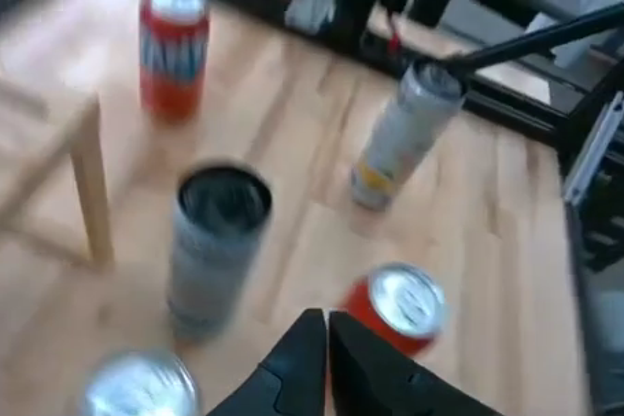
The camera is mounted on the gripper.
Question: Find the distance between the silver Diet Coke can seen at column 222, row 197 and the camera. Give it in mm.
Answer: Estimated at 251 millimeters.

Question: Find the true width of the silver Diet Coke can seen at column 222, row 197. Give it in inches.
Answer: Approximately 2 inches.

